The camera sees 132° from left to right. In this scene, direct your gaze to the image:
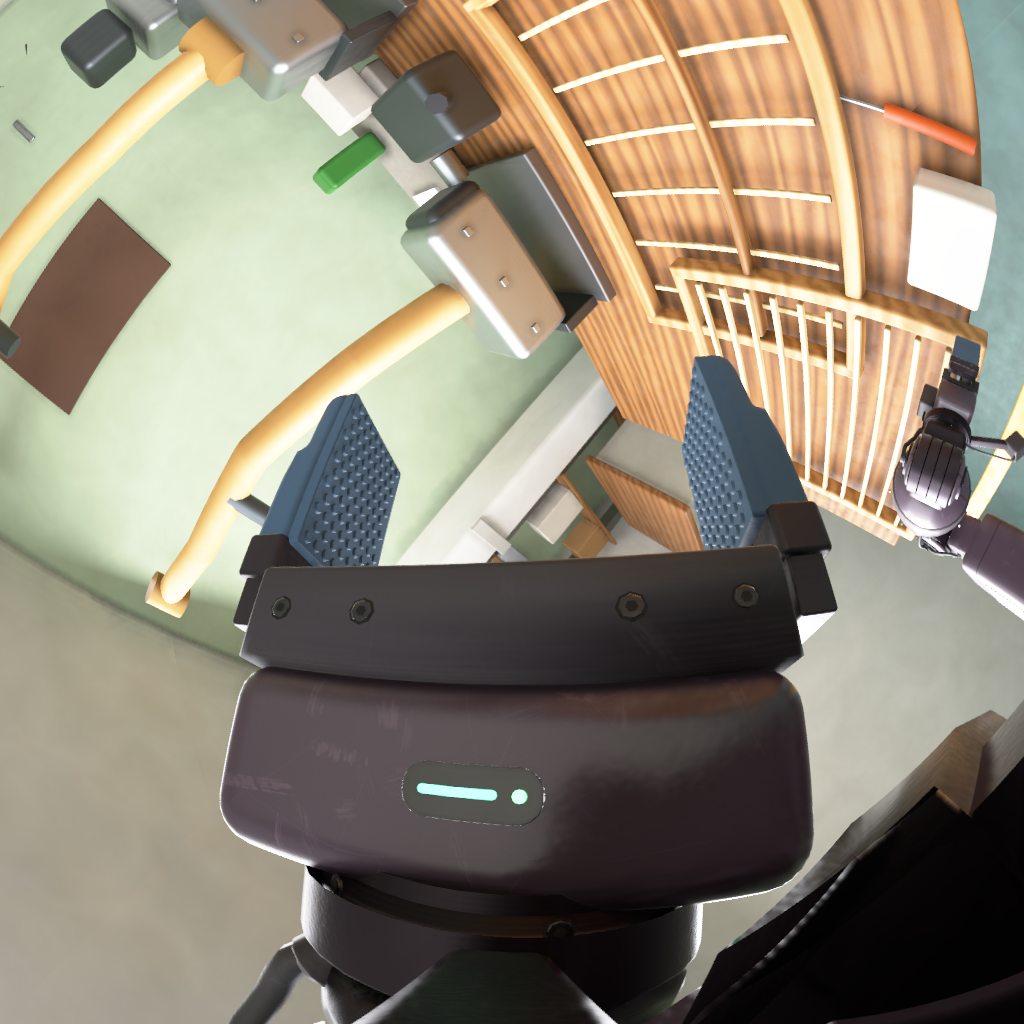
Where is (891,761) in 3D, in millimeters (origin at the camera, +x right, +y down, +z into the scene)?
(1907, 1253, 1385)

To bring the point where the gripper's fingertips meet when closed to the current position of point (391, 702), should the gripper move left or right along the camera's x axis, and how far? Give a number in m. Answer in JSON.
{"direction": "left", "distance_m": 0.022}

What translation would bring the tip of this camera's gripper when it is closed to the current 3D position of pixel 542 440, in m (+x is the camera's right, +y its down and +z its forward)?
(0.139, -0.310, 1.939)

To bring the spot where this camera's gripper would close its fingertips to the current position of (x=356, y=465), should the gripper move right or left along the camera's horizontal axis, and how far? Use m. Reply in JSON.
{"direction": "left", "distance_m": 0.049}

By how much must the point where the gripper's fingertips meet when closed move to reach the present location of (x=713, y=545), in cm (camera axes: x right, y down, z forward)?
(4.6, 3.6, -2.6)

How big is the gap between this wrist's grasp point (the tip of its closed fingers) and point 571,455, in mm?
2107

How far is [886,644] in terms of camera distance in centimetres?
169.2

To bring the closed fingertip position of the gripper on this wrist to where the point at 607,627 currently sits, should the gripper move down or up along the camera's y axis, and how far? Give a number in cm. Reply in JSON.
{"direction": "down", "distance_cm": 4.4}

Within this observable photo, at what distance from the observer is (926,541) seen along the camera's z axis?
1.743ft

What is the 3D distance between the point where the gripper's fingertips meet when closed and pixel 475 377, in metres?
2.108

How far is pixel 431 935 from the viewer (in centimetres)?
3.3

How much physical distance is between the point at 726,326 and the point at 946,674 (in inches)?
87.87

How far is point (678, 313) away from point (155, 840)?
7.128ft

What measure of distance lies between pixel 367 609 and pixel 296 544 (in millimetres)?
35

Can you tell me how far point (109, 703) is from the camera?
3.392 ft

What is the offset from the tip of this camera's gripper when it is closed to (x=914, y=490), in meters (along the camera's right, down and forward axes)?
(0.450, 0.003, 0.226)

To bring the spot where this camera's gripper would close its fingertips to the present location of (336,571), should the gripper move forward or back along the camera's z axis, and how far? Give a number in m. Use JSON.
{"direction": "back", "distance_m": 0.053}

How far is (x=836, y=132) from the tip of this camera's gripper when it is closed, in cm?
70.3

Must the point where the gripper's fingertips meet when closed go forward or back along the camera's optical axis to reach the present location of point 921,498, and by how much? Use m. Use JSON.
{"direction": "forward", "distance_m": 0.253}

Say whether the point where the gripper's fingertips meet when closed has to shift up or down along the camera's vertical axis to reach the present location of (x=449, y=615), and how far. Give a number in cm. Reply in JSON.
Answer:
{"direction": "down", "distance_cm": 4.3}
